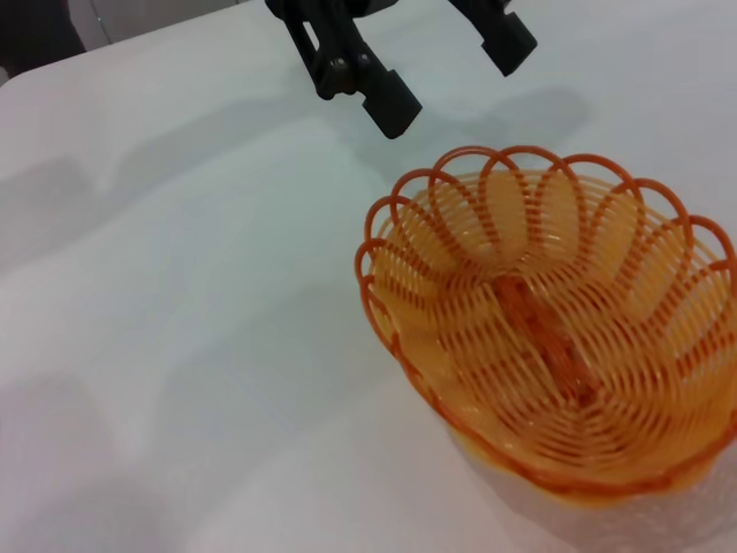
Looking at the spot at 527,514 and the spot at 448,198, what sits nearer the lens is the spot at 527,514.
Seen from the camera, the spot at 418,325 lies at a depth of 299mm.
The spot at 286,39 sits 612mm from the camera.
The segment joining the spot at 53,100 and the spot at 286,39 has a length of 203mm.
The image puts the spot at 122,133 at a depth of 535mm.
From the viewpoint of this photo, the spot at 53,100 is 595mm away.
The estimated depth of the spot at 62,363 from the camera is 363mm.
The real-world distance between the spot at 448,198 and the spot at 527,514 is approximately 150mm.
